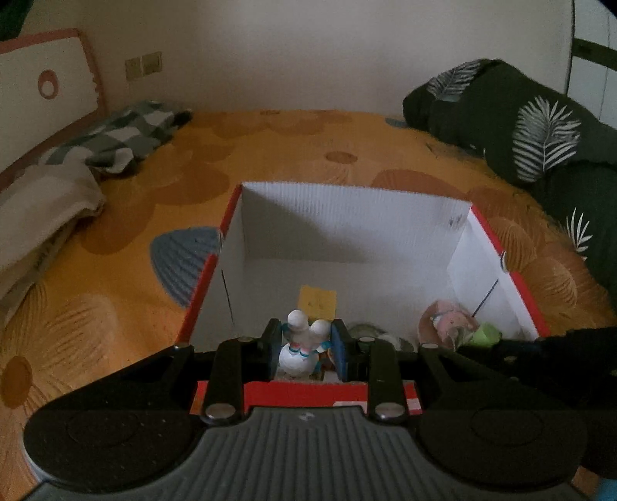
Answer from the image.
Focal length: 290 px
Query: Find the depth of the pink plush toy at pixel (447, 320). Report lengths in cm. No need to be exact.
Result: 27
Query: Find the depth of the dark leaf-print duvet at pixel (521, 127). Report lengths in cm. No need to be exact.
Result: 51
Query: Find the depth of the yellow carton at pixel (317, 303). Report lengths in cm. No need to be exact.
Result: 23
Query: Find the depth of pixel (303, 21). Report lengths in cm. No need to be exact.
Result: 79
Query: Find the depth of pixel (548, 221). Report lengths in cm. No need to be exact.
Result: 48
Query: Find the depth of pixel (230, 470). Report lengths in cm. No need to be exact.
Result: 4
